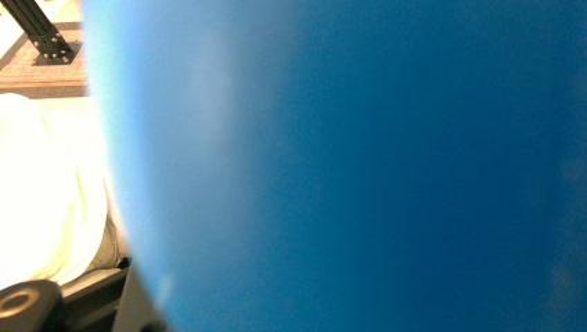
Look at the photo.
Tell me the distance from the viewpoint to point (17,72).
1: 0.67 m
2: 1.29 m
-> 2
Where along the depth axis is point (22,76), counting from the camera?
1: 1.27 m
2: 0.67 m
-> 1
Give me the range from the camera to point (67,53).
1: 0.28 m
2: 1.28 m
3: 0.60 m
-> 2
